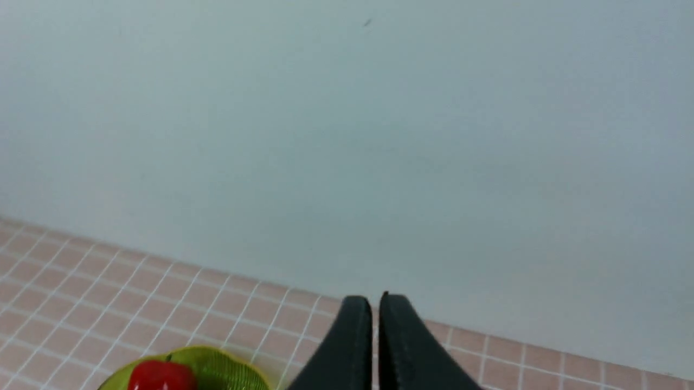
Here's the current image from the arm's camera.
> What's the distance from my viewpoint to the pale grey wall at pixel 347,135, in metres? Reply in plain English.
Roughly 0.496m.
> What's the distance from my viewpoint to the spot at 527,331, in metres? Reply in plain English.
Roughly 0.654m.
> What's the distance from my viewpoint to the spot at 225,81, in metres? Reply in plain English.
Roughly 0.488m.
